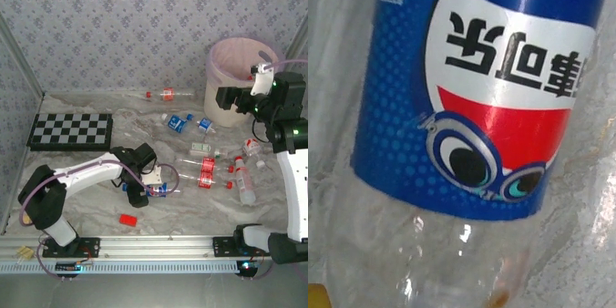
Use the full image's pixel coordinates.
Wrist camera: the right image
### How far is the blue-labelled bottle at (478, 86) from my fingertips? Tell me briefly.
Right now, the blue-labelled bottle at (478, 86) is 0.056 m from the gripper tips.

